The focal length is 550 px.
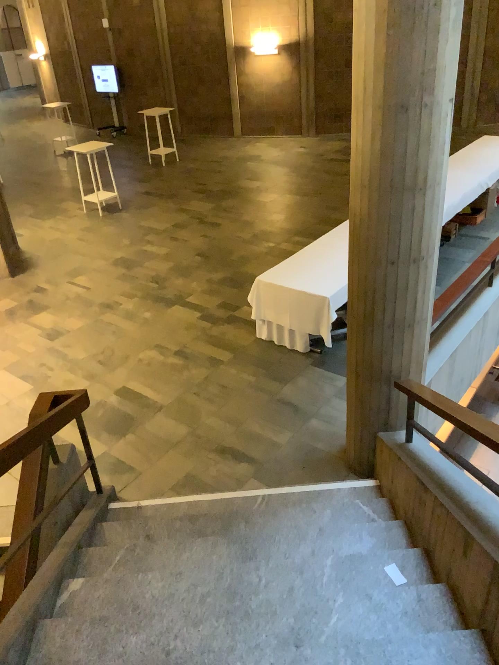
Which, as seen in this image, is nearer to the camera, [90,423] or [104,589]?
[104,589]

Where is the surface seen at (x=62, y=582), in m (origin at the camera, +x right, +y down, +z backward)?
(-1.00, 1.38, -2.97)

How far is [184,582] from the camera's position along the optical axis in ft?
9.33

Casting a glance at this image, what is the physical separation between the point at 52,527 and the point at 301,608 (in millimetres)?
1750

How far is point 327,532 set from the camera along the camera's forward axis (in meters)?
3.26

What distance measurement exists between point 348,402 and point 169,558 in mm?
1632

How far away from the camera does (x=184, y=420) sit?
497cm

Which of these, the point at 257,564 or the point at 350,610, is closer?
the point at 350,610

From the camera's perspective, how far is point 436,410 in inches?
109

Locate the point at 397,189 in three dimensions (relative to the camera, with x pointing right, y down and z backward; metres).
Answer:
(0.81, -0.74, -3.02)

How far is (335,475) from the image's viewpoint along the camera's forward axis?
4.13 metres

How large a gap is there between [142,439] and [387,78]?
11.1 ft

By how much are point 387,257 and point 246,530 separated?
183cm

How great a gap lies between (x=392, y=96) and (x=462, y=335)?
260 centimetres

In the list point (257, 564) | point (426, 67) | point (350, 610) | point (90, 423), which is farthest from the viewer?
point (90, 423)

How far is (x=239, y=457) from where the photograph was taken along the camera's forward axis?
4457mm

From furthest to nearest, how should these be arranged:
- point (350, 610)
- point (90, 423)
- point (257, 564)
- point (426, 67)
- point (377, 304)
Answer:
point (90, 423) > point (377, 304) > point (257, 564) > point (426, 67) > point (350, 610)

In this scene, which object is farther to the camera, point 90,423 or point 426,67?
point 90,423

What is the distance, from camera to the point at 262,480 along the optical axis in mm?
4168

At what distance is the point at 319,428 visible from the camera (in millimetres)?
4734

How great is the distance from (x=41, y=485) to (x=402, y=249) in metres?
2.45

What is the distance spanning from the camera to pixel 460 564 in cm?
238

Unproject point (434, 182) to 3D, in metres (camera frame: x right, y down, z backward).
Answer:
(1.01, -0.78, -3.02)
